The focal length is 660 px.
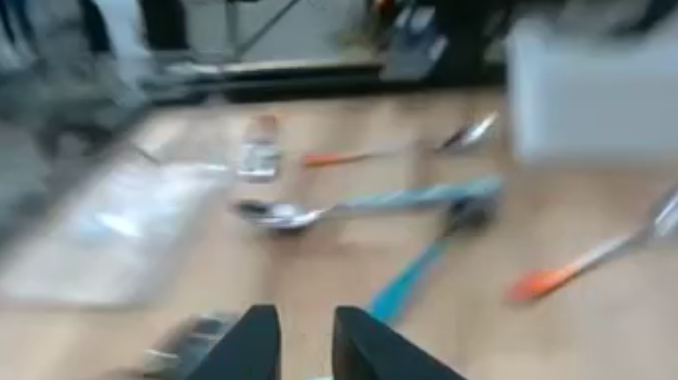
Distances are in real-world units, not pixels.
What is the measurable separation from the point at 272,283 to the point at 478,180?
0.624 ft

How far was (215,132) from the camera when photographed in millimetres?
678

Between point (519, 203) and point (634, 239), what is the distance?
8.0 cm

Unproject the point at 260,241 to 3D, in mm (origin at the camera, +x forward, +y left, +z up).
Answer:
(471, 58, -37)

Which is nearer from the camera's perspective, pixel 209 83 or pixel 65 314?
pixel 65 314

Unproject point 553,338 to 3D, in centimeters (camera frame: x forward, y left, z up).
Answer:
(35.4, -10.9, -7.7)

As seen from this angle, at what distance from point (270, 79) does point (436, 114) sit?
230mm

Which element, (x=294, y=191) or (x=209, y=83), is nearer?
(x=294, y=191)

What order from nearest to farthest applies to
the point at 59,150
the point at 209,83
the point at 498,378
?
the point at 498,378
the point at 59,150
the point at 209,83

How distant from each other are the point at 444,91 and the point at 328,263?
33.2 cm

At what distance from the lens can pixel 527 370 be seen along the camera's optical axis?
13.11 inches

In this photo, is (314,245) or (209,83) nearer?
(314,245)

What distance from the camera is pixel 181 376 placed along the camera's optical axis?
0.34 meters

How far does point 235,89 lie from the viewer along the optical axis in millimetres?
797

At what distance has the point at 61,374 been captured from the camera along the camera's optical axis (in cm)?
35.3

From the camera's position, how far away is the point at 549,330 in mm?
360

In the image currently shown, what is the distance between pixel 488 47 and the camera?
73.1 centimetres

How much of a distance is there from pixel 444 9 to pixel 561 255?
0.37 meters

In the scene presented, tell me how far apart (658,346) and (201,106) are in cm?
55.2

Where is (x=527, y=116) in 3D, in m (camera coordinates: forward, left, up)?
(0.549, -0.147, 0.058)

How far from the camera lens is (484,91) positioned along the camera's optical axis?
0.69 metres

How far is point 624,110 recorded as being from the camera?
0.53 m

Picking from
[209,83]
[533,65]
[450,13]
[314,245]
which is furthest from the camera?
[209,83]
